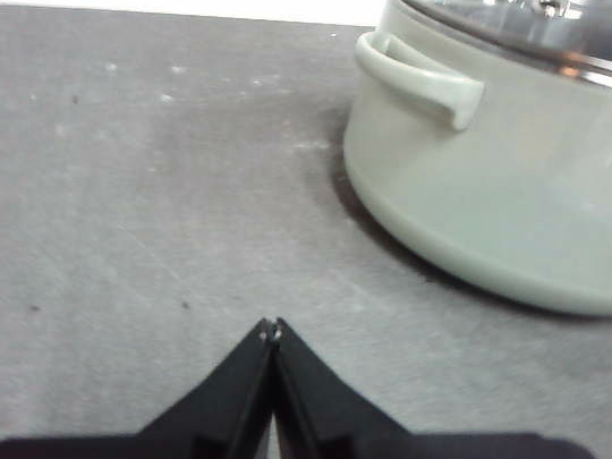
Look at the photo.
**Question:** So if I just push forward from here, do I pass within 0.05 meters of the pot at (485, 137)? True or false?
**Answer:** false

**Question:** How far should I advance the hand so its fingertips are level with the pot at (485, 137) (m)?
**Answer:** 0.131 meters

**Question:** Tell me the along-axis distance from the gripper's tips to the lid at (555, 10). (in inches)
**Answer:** 12.1 inches

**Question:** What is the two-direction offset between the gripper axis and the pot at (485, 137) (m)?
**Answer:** 0.102 meters right and 0.028 meters up

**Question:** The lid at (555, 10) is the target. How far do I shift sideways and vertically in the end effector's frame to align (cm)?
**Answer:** 21.4 centimeters right and 9.2 centimeters up

